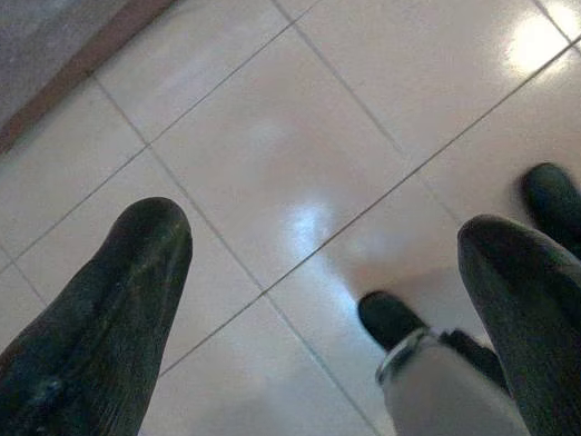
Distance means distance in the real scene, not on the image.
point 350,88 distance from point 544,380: 629 mm.
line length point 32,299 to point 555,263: 813 mm.
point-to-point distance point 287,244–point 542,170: 369 mm.
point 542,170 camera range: 603 mm.
